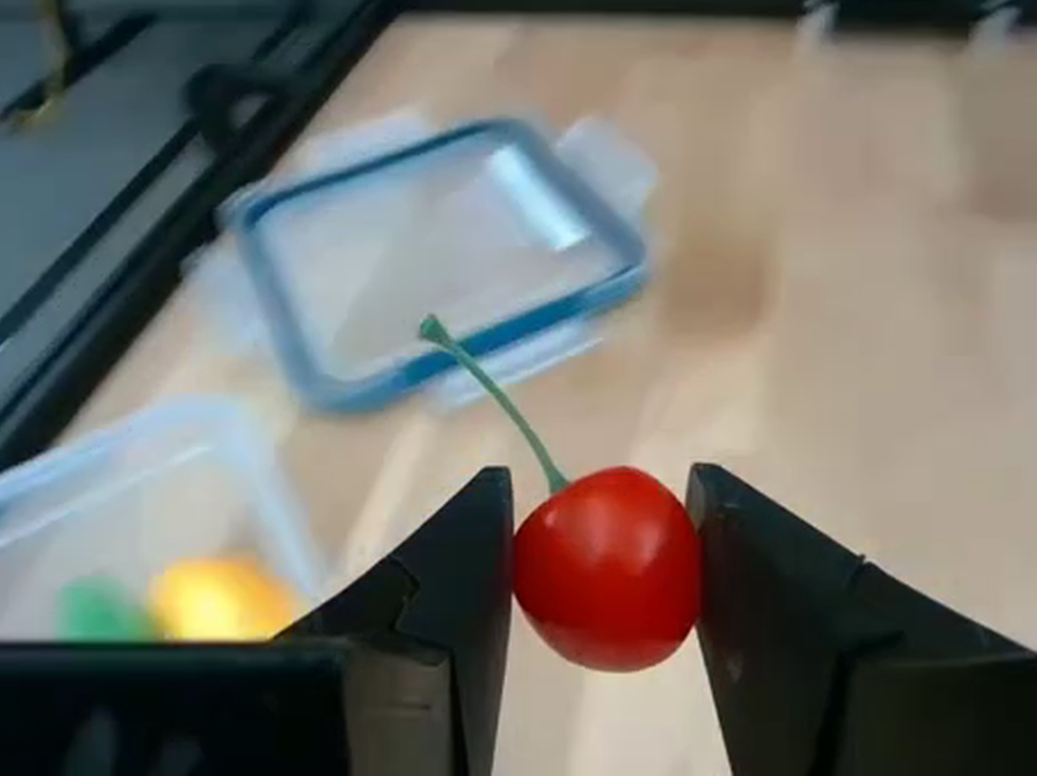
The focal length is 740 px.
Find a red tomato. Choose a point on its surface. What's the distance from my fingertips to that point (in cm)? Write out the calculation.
Where the fingertips would meet: pixel (605, 503), depth ≈ 11.0 cm
Red tomato: pixel (608, 555), depth ≈ 8.4 cm
Forward = object depth - fingertip depth = 8.4 - 11.0 = -2.6 cm
Right of the fingertips ≈ -0.2 cm
Down from the fingertips ≈ 0.2 cm
Total distance = √(forward² + right² + down²) = √((-2.6)² + (-0.2)² + 0.2²) = 2.6 cm
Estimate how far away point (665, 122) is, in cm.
43.2
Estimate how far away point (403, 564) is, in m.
0.07
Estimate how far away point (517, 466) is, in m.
0.28
